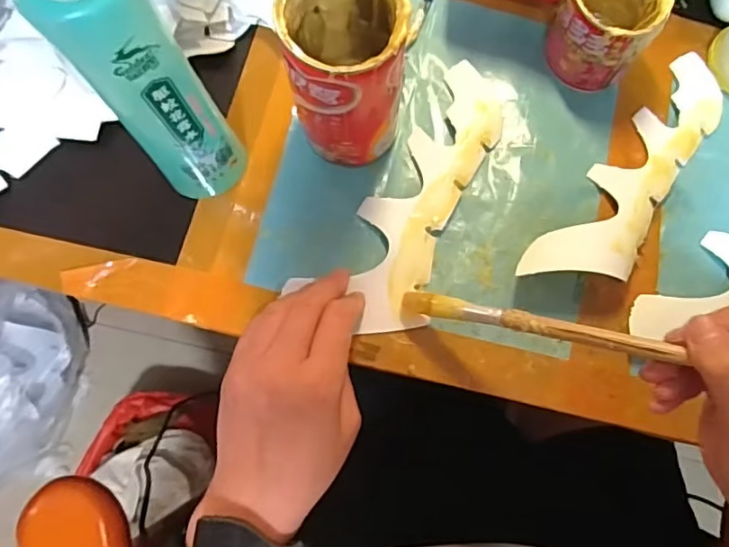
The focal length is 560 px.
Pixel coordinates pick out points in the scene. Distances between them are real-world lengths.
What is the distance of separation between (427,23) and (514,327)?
0.785 feet

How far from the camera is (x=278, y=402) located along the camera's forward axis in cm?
30.2

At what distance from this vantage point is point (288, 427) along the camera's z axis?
0.302 metres

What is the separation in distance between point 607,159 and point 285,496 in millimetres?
306

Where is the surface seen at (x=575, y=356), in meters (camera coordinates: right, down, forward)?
(0.142, 0.056, 0.359)

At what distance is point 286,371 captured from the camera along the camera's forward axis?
11.93 inches

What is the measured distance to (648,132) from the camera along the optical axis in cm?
38.4

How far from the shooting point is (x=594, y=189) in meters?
0.378

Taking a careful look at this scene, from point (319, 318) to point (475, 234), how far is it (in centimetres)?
12.4

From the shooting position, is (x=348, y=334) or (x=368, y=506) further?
(x=368, y=506)

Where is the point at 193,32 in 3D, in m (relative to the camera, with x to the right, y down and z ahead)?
(-0.114, -0.166, 0.399)

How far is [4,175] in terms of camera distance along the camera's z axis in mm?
388

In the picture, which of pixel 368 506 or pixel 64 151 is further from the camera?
pixel 368 506

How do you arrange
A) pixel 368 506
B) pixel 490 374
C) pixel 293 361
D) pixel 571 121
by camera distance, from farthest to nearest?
pixel 368 506 → pixel 571 121 → pixel 490 374 → pixel 293 361

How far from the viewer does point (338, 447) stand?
0.321 metres

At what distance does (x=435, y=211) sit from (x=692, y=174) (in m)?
0.199

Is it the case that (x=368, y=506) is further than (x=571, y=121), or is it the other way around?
(x=368, y=506)

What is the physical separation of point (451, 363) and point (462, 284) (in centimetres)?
5.3

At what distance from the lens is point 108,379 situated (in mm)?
1143

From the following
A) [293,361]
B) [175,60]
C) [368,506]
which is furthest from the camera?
[368,506]

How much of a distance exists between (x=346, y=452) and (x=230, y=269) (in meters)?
0.137

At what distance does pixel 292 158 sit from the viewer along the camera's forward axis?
38.7cm

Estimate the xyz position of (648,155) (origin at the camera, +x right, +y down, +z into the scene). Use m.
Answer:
(0.208, -0.086, 0.379)
